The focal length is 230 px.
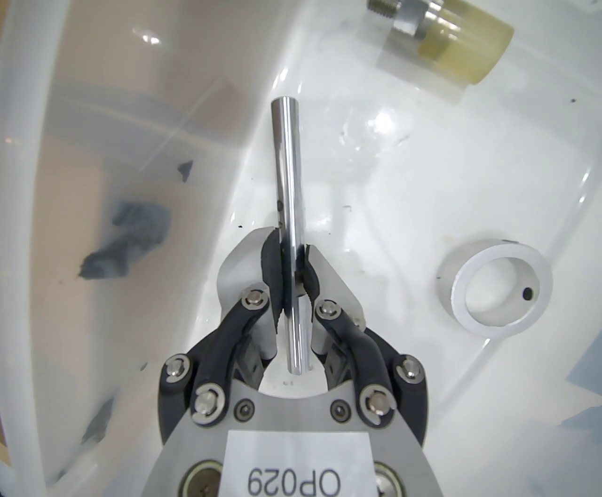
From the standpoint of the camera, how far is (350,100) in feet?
0.334

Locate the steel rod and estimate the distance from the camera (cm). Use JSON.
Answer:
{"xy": [286, 179], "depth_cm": 11.4}

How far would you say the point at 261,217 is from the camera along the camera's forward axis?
0.120m

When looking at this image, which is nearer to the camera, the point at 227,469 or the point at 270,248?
the point at 227,469

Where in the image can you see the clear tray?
(413, 198)

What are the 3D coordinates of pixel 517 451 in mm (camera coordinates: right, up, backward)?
(154, -136, -132)

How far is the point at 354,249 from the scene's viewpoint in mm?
117

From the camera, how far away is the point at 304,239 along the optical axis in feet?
0.405

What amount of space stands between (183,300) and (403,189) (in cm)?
13.7

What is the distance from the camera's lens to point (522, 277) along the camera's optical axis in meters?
0.108

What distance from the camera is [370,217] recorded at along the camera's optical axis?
0.368ft

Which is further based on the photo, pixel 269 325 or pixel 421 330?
pixel 421 330

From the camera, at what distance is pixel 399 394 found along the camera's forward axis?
2.54 inches

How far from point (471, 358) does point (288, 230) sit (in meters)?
0.125

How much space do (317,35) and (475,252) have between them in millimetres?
128

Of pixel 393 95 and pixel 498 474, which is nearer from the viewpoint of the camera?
pixel 393 95

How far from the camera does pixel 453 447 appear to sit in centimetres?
13.6

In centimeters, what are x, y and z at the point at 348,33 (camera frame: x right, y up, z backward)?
(2.5, 9.9, -9.6)

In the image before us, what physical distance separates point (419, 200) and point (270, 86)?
9.0 cm
